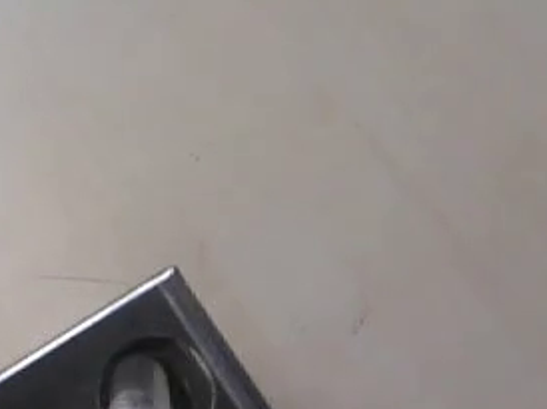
Operator: how far is the spot at pixel 506,344 from the spot at pixel 458,366 in real life
Report lengths in cm.
Robot: 1.4 centimetres.
Operator: Which is closer: the spot at pixel 506,344, the spot at pixel 194,374?
Robot: The spot at pixel 194,374.
Operator: depth from camera for the spot at pixel 458,366
Report lengths in cm.
Robot: 26.8 centimetres.
Operator: What's the distance from my viewpoint to the spot at pixel 374,106 in cm?
Robot: 28.3 centimetres.
Operator: How far is the spot at pixel 292,44 from where the picture was taken in cm?
Robot: 28.5 centimetres.
